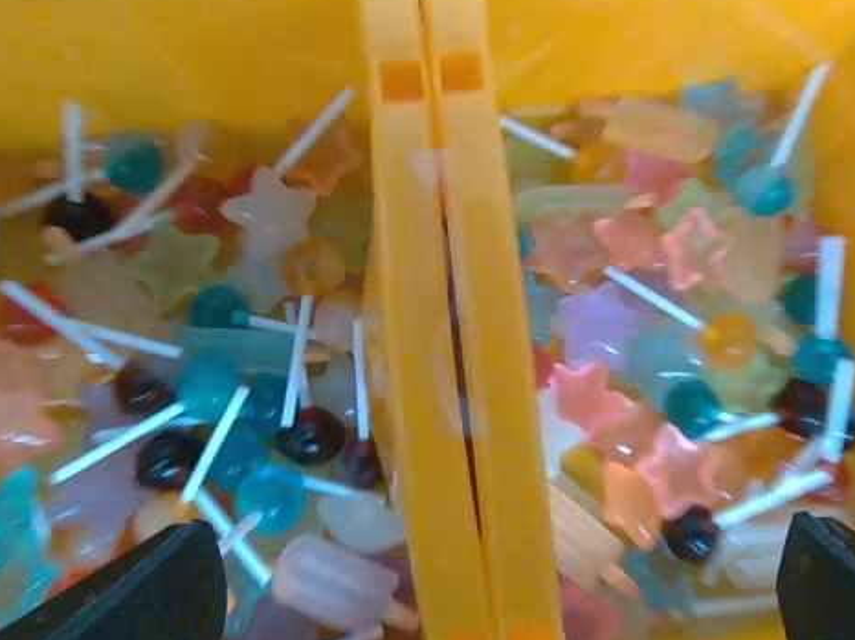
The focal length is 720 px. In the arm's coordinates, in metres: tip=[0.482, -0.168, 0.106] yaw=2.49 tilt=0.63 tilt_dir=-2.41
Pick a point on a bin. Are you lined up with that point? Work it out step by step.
Bin: at (167, 11)
Spot straight below the gripper: (493, 550)
Gap right in the image ≈ -0.058 m
Gap up in the image ≈ 0.096 m
Image right, in the arm's axes = (cos(yaw), sin(yaw)) = (cos(2.49), sin(2.49)) = (-0.795, 0.606)
Image up, in the arm's axes = (-sin(yaw), cos(yaw)) = (-0.606, -0.795)
Move = gap right * image right + gap up * image up = -0.058 * (-0.795, 0.606) + 0.096 * (-0.606, -0.795) = (-0.012, -0.111) m
New position = tip + move = (0.482, -0.168) + (-0.012, -0.111) = (0.470, -0.279) m
Distance to move = sqrt((-0.012)^2 + (-0.111)^2) = 0.112 m
Lined up (within 0.02 m)? 0.112 >= 0.02, so no
